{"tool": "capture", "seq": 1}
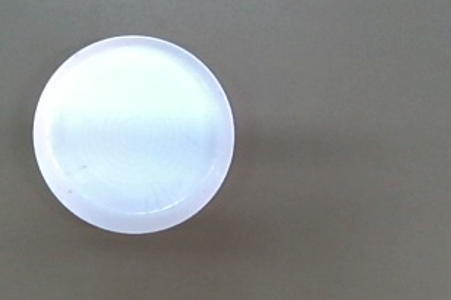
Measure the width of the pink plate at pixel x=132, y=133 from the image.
0.187 m
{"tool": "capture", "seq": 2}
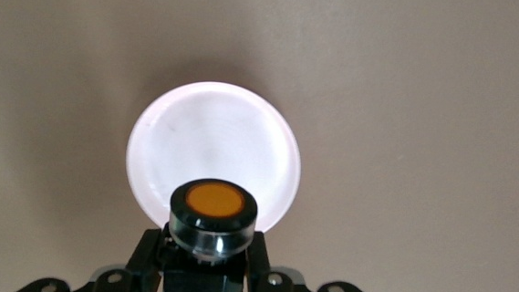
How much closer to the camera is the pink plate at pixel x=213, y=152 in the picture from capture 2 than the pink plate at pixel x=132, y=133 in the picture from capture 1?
0.148 m
